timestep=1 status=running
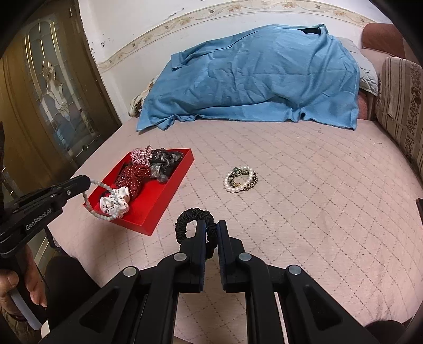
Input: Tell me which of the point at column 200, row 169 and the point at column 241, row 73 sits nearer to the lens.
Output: The point at column 200, row 169
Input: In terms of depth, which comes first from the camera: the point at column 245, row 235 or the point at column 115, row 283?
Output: The point at column 115, row 283
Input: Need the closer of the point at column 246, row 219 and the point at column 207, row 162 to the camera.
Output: The point at column 246, row 219
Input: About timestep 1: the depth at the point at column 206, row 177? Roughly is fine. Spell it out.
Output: Three hundred sixty-seven millimetres
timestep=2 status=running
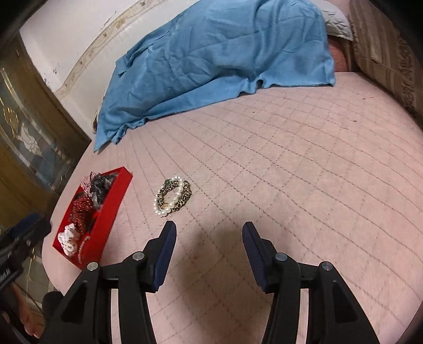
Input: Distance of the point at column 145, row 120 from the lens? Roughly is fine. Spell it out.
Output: Five hundred fifty-four millimetres
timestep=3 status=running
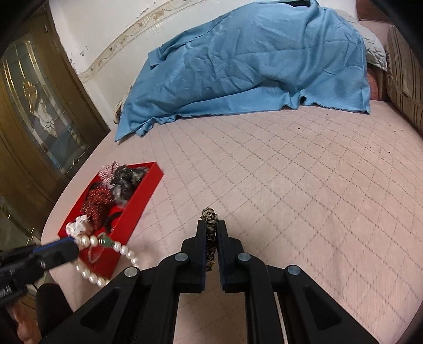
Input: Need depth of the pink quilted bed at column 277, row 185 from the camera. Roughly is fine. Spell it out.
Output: Two hundred twenty-one millimetres
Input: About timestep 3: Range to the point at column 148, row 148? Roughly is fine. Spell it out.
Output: Four hundred sixty-three millimetres
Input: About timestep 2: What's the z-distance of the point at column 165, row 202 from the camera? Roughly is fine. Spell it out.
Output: Two hundred fifty-eight millimetres
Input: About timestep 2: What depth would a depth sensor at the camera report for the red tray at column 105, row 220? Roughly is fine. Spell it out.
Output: Two hundred sixty-one millimetres
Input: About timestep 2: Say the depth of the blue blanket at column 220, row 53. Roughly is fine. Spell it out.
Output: Three hundred forty-five millimetres
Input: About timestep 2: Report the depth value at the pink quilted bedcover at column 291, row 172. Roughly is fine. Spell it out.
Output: One hundred ninety-five millimetres
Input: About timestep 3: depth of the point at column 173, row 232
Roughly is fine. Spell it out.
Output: Two hundred twenty-six millimetres
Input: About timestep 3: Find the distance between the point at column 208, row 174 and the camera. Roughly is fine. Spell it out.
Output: Two hundred eighty-seven millimetres
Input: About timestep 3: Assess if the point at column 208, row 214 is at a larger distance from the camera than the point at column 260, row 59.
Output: No
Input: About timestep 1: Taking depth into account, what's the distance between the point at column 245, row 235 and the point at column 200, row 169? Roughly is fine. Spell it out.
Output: Two hundred six millimetres
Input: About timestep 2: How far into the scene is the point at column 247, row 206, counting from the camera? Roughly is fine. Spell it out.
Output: One hundred ninety-four millimetres
